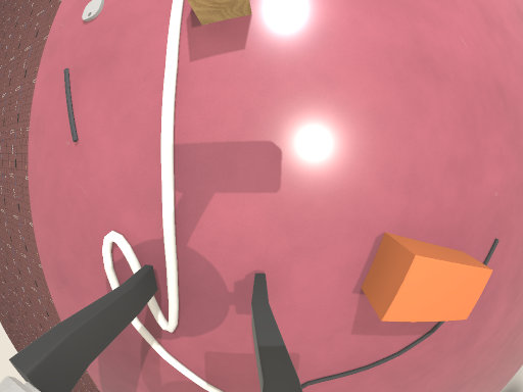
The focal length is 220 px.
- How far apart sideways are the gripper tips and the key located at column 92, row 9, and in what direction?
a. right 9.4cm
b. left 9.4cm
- b. left 9.4cm
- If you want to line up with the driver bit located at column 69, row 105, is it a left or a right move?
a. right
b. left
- b. left
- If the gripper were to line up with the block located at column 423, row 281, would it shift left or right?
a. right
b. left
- a. right
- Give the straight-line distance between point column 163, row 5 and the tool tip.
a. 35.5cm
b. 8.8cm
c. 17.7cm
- c. 17.7cm
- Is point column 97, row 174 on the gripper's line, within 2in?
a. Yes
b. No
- b. No
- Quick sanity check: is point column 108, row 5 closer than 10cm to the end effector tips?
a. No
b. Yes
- a. No
